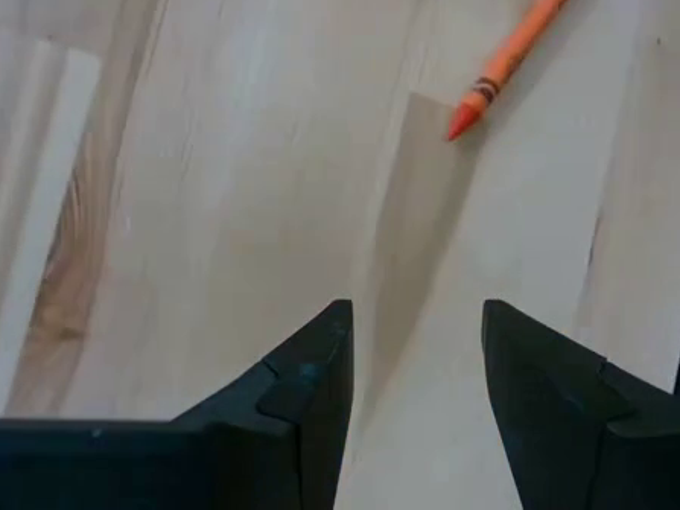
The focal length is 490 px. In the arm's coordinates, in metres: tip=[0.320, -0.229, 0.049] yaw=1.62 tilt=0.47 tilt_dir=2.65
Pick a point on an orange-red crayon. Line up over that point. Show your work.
Orange-red crayon: at (505, 60)
Where the gripper would land: (366, 306)
Gap right in the picture: about 0.048 m
Gap up in the picture: about 0.085 m
Picture right, in the arm's axes = (cos(yaw), sin(yaw)) = (cos(1.62), sin(1.62)) = (-0.049, 0.999)
Picture up, in the arm's axes = (-sin(yaw), cos(yaw)) = (-0.999, -0.049)
Move = gap right * picture right + gap up * picture up = 0.048 * (-0.049, 0.999) + 0.085 * (-0.999, -0.049) = (-0.087, 0.044) m
New position = tip + move = (0.320, -0.229) + (-0.087, 0.044) = (0.233, -0.185) m
Distance to move = sqrt((-0.087)^2 + 0.044^2) = 0.097 m
Lined up before moving (within 0.02 m)? 0.097 >= 0.02, so no
